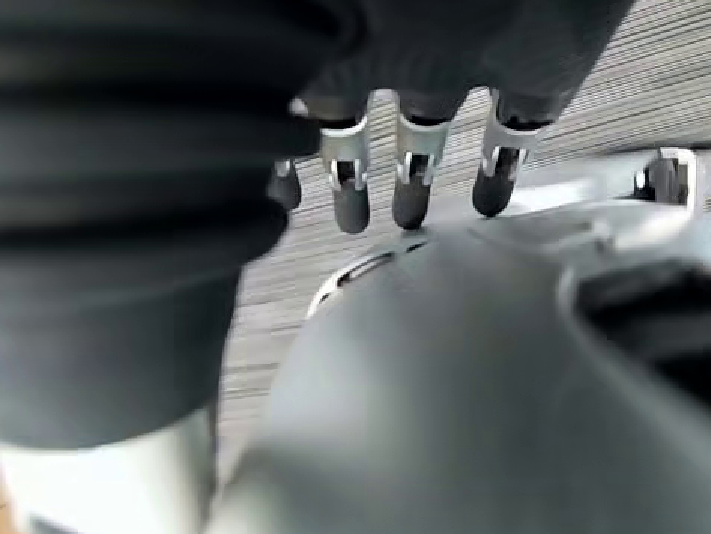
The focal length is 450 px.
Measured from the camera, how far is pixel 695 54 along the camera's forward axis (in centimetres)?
51.4

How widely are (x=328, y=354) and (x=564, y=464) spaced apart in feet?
0.17

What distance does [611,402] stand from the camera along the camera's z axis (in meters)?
0.08

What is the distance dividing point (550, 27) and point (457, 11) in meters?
0.02

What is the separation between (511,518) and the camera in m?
0.06

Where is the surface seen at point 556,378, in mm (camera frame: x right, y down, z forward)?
(37, 21, 84)

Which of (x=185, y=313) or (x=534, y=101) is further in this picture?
(x=534, y=101)

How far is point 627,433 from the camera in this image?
0.07m

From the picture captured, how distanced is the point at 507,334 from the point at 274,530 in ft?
0.19

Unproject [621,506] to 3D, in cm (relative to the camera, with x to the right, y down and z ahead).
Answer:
(3.8, 3.4, 6.3)

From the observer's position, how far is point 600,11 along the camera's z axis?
0.250ft

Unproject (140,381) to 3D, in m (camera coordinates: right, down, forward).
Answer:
(-0.030, 0.016, 0.063)

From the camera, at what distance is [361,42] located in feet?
0.23

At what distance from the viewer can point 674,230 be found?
12.4cm

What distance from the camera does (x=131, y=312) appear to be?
2.29 inches

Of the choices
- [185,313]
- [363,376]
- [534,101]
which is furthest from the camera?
[534,101]

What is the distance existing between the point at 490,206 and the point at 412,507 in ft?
0.43

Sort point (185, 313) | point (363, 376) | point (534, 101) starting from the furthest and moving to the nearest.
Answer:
point (534, 101) → point (363, 376) → point (185, 313)

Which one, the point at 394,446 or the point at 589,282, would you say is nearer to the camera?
the point at 394,446

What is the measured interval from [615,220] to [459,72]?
0.248 feet

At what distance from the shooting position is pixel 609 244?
0.12m

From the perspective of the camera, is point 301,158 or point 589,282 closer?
point 301,158

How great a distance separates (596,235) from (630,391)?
5.7 cm
